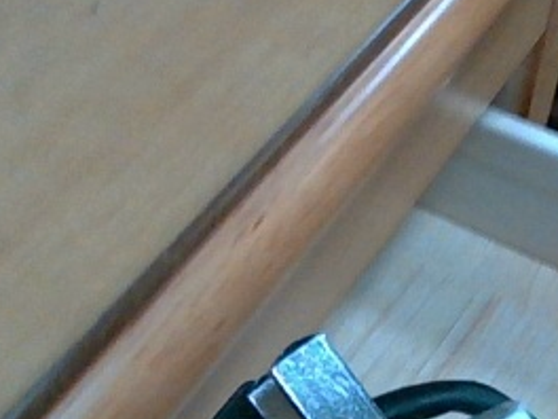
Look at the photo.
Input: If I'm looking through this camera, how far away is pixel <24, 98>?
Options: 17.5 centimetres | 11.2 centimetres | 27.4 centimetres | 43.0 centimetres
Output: 17.5 centimetres
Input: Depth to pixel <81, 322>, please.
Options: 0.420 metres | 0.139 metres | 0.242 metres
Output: 0.139 metres
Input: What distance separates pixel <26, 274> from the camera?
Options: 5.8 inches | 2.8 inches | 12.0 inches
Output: 5.8 inches
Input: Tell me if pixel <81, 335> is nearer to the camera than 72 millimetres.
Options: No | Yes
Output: No
